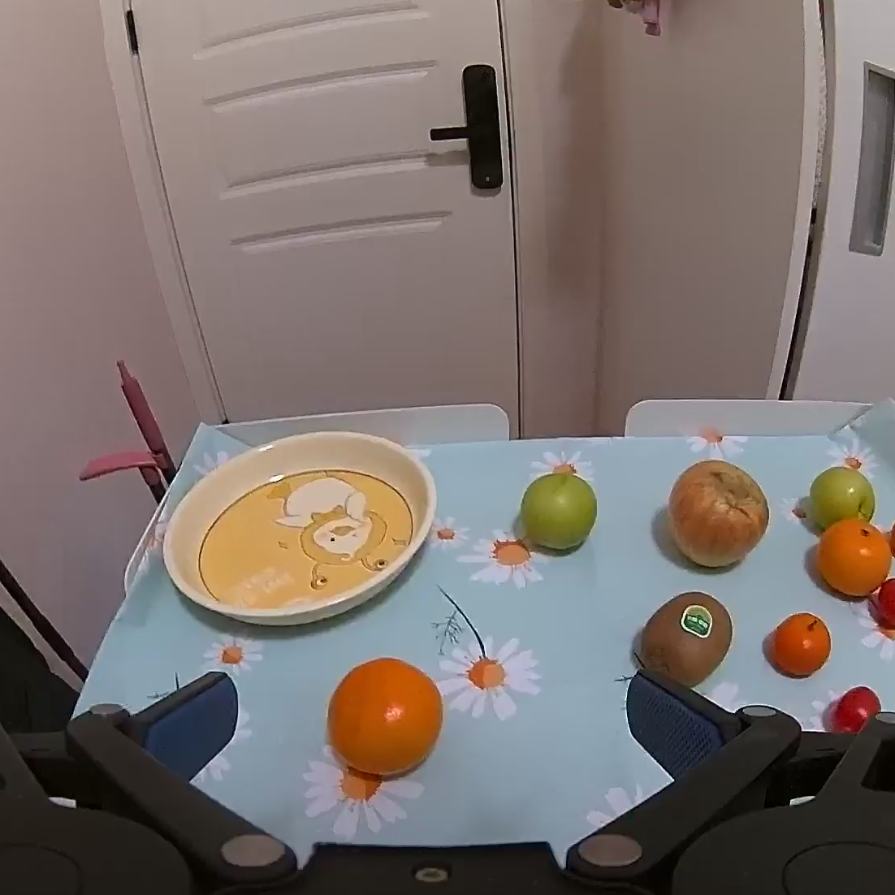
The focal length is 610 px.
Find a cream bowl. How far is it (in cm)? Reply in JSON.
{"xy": [274, 465], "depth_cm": 50.0}
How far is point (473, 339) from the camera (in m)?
1.364
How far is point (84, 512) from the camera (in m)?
0.987
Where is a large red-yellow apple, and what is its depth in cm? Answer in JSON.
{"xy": [716, 502], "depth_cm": 35.9}
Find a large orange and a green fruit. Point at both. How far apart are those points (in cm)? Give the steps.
Large orange: pixel (387, 711), depth ≈ 28.7 cm
Green fruit: pixel (559, 506), depth ≈ 39.6 cm
Gap across the image ≈ 14.9 cm
Depth gap = 39.6 − 28.7 = 10.9 cm
Straight-line distance = √(gap across the image² + depth gap²) = √(14.9² + 10.9²) = 18.5 cm
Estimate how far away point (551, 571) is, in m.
0.409
